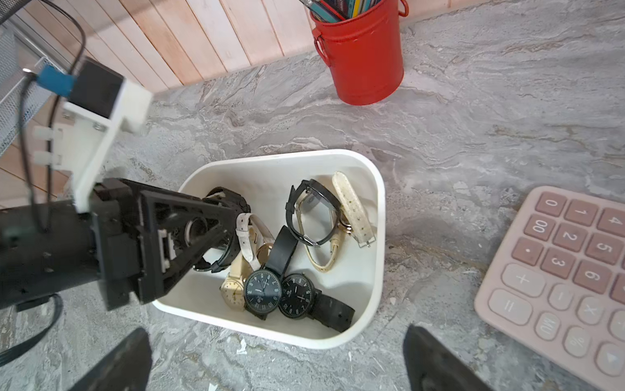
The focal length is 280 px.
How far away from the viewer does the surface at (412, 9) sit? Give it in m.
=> Maybe 0.444m.
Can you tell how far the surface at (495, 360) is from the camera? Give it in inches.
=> It's 8.8in away.
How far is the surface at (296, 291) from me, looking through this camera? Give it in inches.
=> The depth is 11.1in.
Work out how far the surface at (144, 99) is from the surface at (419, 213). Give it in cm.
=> ~26.1cm
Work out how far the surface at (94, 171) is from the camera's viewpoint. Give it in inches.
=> Around 6.3in.
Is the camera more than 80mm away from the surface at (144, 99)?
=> yep
